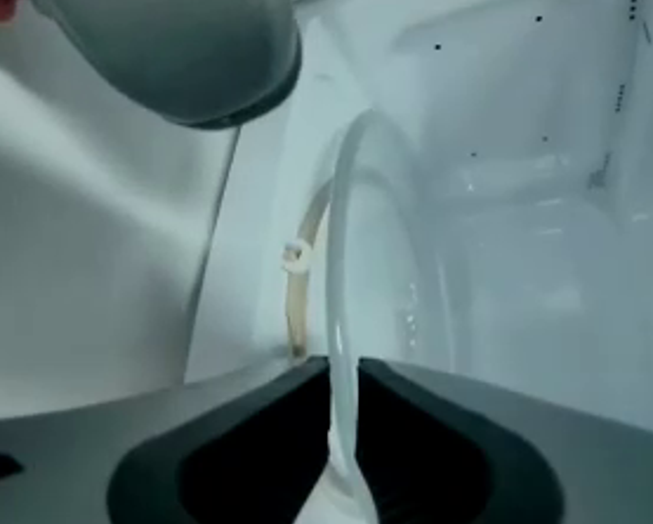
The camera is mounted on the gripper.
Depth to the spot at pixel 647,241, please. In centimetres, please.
Somewhere near 20.2 centimetres.

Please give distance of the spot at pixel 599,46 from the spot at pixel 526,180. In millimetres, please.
approx 158 millimetres

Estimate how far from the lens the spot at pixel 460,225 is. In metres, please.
The depth is 0.343 metres.

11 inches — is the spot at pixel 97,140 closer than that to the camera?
Yes

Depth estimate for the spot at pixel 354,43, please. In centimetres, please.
Somewhere near 16.9 centimetres.

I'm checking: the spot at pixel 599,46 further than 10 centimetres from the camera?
Yes

